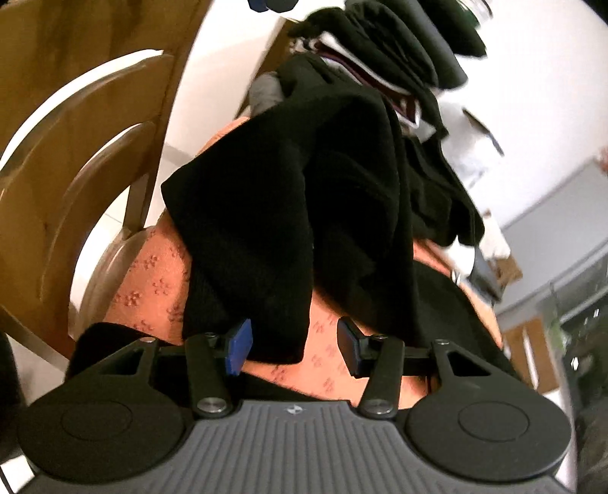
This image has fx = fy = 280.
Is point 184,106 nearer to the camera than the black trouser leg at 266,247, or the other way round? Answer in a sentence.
Of the two, the black trouser leg at 266,247 and point 184,106, the one nearest the camera is the black trouser leg at 266,247.

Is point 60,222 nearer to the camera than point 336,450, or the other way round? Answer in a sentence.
Of the two, point 336,450 and point 60,222, the one nearest the camera is point 336,450.

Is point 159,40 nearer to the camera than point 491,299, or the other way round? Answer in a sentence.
Of the two, point 491,299 and point 159,40, the one nearest the camera is point 159,40.

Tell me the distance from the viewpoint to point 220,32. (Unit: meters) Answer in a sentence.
The depth of point 220,32 is 0.783 metres.

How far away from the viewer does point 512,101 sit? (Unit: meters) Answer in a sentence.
Point 512,101 sits 0.831 metres from the camera.

